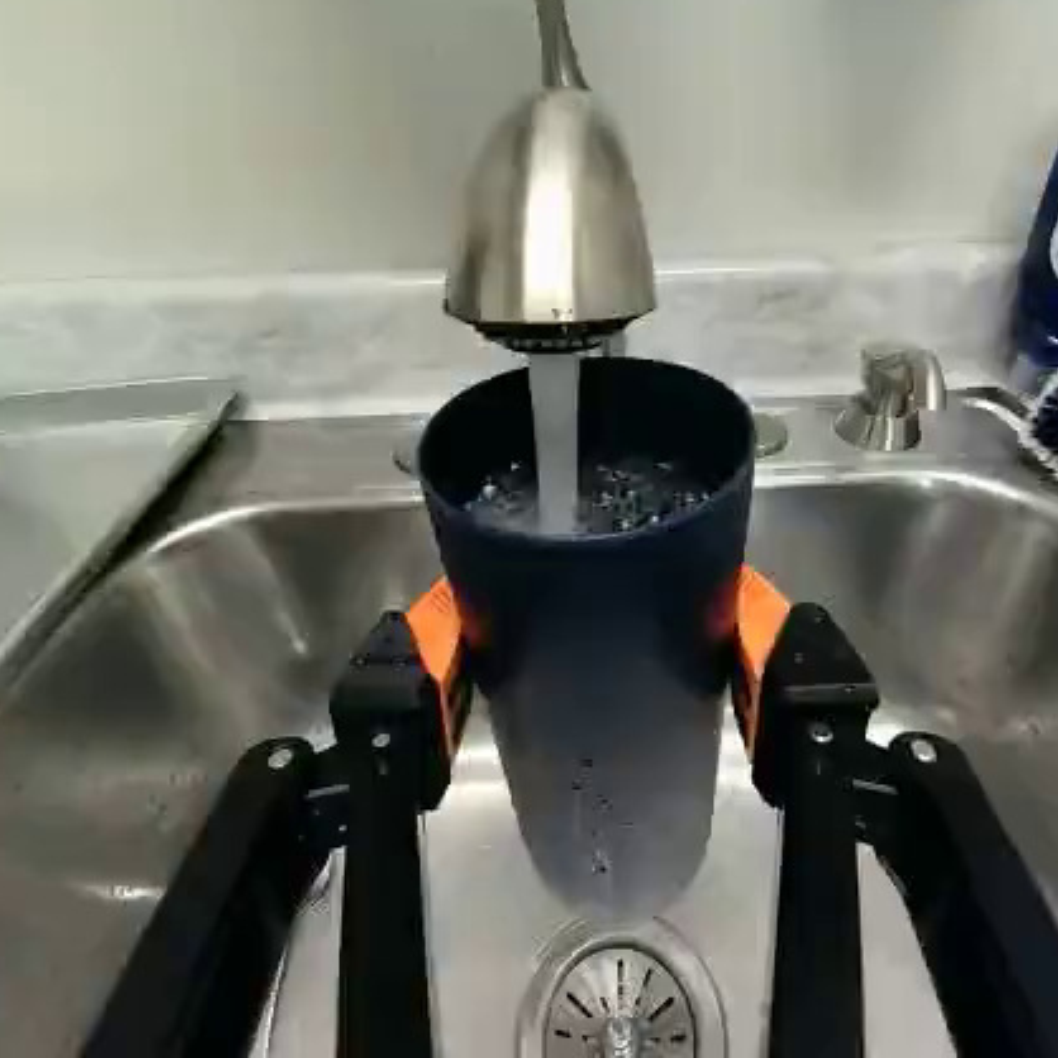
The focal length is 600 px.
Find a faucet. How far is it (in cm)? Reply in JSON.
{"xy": [902, 375], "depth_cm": 37.0}
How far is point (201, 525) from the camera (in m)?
0.348
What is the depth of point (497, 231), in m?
0.137
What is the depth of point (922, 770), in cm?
11.5
